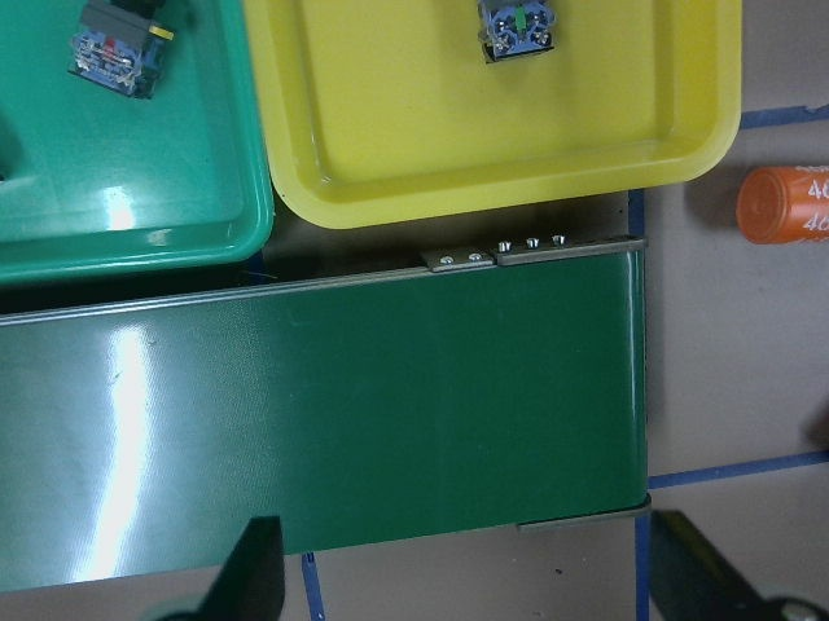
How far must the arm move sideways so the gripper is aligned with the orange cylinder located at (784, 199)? 19.2 cm to the right
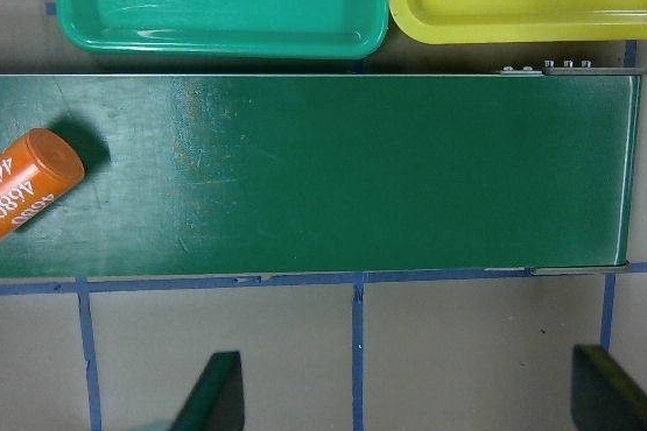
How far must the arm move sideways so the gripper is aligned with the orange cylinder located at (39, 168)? 22.9 cm to the left
